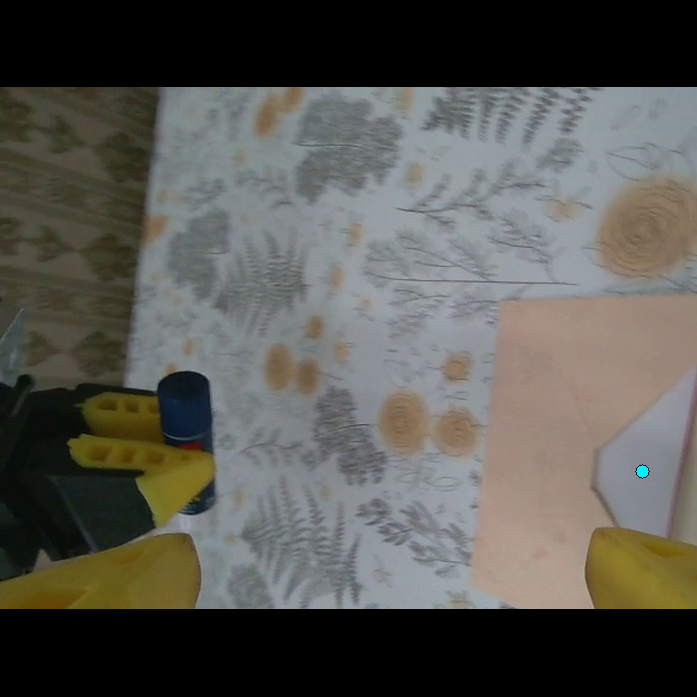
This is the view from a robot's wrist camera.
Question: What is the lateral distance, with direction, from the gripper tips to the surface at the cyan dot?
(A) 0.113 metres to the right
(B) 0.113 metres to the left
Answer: A

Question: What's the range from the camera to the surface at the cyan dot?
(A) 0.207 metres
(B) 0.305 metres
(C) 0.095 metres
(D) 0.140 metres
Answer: A

